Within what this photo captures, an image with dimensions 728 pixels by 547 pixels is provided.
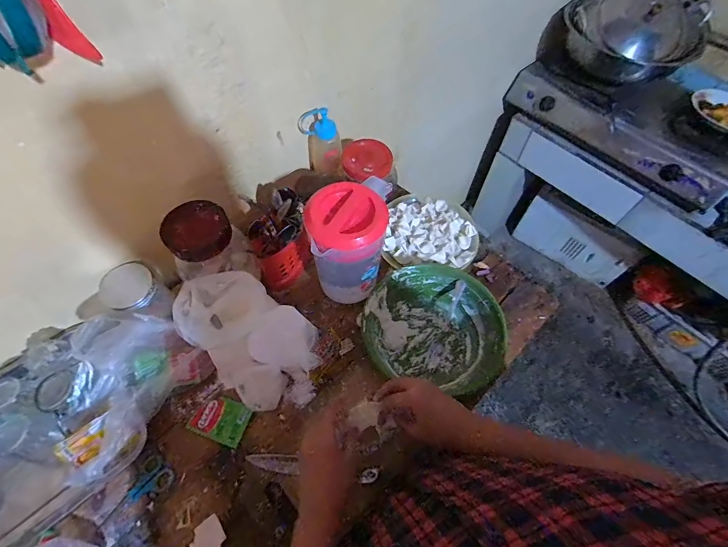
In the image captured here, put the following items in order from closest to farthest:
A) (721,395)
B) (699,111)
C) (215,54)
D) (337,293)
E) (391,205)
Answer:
(215,54), (337,293), (391,205), (699,111), (721,395)

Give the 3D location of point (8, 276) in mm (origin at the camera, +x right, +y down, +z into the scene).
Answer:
(-536, 4, 547)

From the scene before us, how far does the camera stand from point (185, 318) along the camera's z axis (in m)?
0.542

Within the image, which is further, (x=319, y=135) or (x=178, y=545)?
(x=319, y=135)

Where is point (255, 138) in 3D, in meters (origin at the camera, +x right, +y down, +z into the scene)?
(-0.205, -0.255, 0.687)

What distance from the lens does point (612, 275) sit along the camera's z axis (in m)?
1.604

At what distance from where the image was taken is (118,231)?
61.7cm

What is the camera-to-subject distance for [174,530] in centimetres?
54.8

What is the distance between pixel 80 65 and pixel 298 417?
0.577 m

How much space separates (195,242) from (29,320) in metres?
0.321

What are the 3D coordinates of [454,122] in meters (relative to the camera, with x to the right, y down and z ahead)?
(0.373, -0.624, 1.496)

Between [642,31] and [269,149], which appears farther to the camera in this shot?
[642,31]

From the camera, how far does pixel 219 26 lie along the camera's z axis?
20.47 inches

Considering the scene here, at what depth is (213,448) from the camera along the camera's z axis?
0.598 m

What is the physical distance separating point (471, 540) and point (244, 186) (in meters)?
0.703

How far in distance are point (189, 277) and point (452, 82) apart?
1247 millimetres

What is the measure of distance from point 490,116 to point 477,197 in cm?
37.8

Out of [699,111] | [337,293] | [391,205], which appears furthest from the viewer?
[699,111]

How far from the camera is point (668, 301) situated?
4.737 ft

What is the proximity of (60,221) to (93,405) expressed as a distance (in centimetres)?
29.0

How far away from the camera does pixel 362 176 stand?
0.728 m

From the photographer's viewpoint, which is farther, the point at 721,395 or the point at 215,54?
the point at 721,395

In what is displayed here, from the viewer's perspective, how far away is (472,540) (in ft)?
0.810
